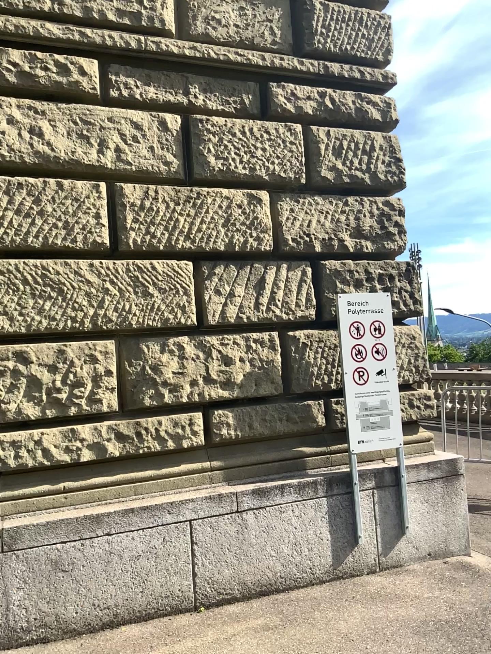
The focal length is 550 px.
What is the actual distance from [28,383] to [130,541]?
3.63 ft

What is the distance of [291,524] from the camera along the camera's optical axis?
3.56 m

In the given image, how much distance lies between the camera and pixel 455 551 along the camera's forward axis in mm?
3967

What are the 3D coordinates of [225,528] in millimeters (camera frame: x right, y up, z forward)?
(-121, -1304, 3402)

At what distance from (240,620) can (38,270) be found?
2.35 m

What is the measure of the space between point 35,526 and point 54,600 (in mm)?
420

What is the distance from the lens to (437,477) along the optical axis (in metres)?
4.00

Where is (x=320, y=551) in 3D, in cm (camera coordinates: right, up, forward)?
(49, -152, 358)

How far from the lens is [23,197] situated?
3311 millimetres

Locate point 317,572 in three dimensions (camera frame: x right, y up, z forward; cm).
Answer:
(47, -164, 355)

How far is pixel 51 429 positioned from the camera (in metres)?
3.23

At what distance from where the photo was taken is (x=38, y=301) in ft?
10.7

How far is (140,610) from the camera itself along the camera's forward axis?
3.17 meters

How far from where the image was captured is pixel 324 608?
3.19 m

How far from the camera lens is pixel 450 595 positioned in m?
3.34
